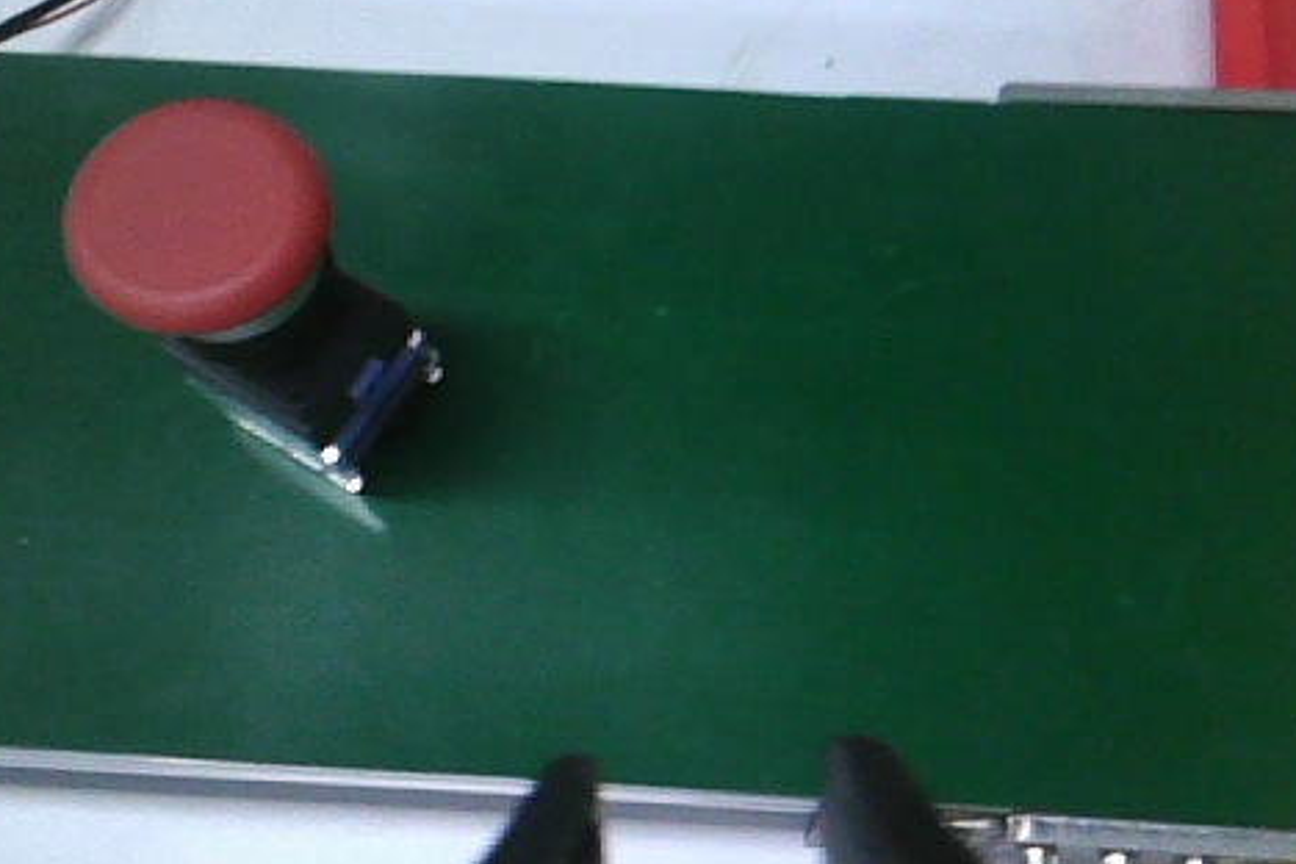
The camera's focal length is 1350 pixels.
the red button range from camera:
0.19 meters
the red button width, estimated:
0.04 meters
